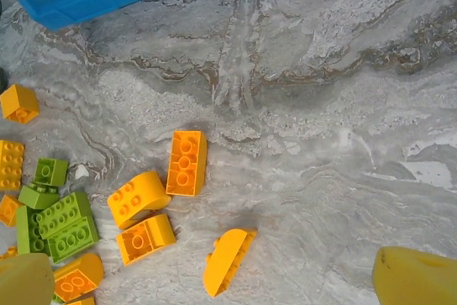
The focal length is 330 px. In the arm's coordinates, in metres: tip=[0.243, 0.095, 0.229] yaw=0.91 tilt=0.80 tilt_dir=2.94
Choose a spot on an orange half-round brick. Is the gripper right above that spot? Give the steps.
Orange half-round brick: pixel (228, 260)
Spot straight below the gripper: (315, 238)
Error right in the image ≈ -0.068 m
Error up in the image ≈ -0.016 m
Image right, in the arm's axes = (cos(yaw), sin(yaw)) = (cos(0.91), sin(0.91)) = (0.614, 0.790)
Image up, in the arm's axes = (-sin(yaw), cos(yaw)) = (-0.790, 0.614)
Move = error right * image right + error up * image up = -0.068 * (0.614, 0.790) + (-0.016) * (-0.790, 0.614) = (-0.029, -0.064) m
Goal = tip + move = (0.243, 0.095) + (-0.029, -0.064) = (0.214, 0.031) m
Distance to move = sqrt((-0.029)^2 + (-0.064)^2) = 0.070 m
Lined up (within 0.02 m)? 0.070 >= 0.02, so no
